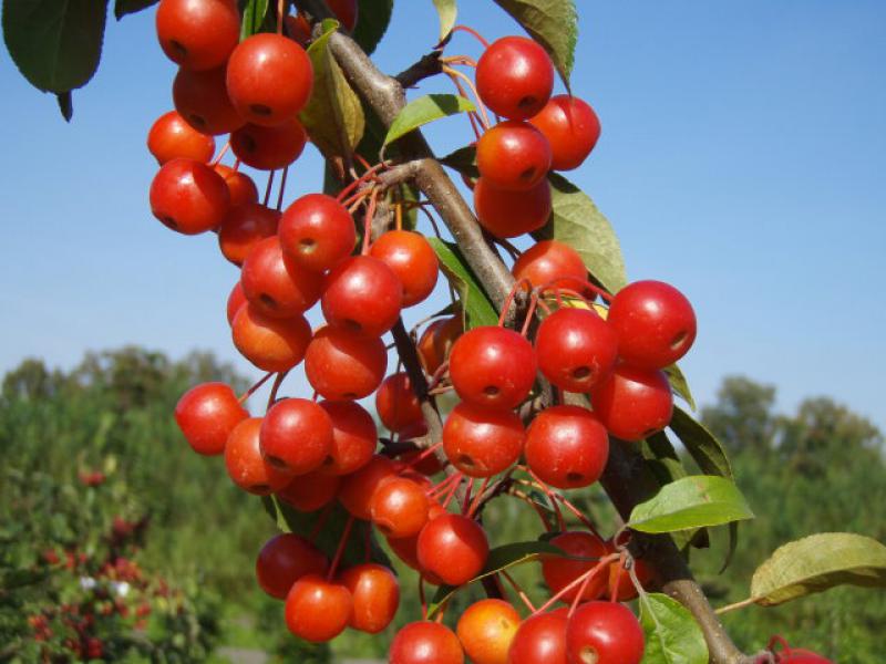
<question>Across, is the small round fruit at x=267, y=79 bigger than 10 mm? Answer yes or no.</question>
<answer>Yes</answer>
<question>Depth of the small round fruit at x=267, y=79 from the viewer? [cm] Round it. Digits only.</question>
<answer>29</answer>
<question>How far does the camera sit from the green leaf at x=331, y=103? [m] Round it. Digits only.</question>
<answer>0.32</answer>
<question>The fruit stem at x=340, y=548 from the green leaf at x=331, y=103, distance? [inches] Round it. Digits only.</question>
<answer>4</answer>
